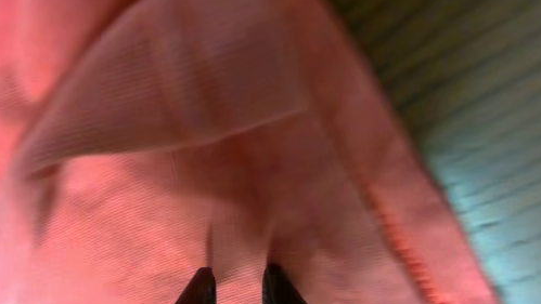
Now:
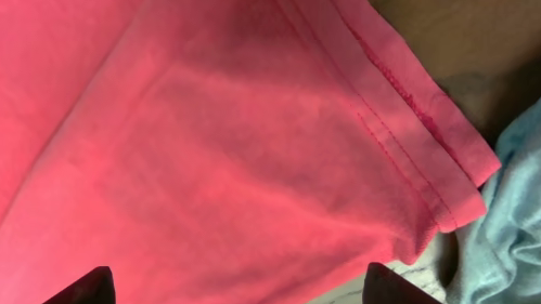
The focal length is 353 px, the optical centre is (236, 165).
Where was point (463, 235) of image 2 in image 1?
out of view
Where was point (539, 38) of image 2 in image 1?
out of view
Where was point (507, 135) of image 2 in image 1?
out of view
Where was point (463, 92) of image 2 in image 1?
out of view
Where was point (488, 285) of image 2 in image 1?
out of view
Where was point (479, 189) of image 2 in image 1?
out of view
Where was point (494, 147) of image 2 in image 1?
out of view
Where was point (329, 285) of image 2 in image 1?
out of view
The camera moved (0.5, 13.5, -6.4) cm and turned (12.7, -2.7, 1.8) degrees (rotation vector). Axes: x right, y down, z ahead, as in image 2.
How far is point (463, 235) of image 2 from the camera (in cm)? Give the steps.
Match in image 1: out of view, so can't triangulate
Depth ≈ 14.7 cm
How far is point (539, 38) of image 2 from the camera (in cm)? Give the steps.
Match in image 1: out of view, so can't triangulate
Depth ≈ 13.4 cm
